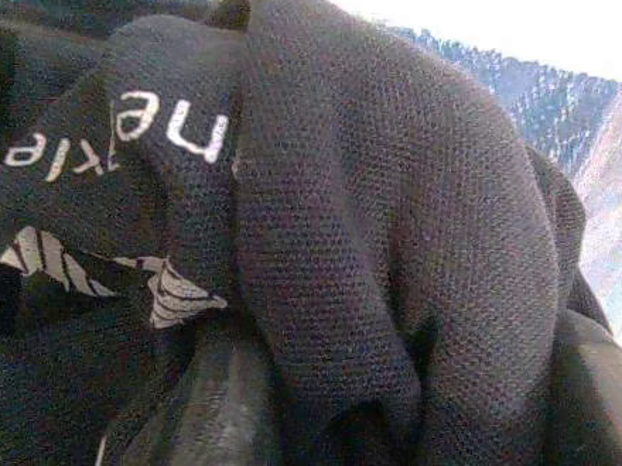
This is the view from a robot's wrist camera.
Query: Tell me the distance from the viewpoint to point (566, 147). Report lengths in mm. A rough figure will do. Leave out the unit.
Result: 233
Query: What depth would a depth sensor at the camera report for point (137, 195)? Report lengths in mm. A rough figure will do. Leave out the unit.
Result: 83
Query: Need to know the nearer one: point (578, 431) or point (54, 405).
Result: point (578, 431)
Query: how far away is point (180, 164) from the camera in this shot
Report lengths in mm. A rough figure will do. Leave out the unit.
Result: 72
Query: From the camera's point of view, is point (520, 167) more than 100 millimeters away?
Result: no
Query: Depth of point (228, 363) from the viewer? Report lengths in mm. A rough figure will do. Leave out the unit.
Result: 69
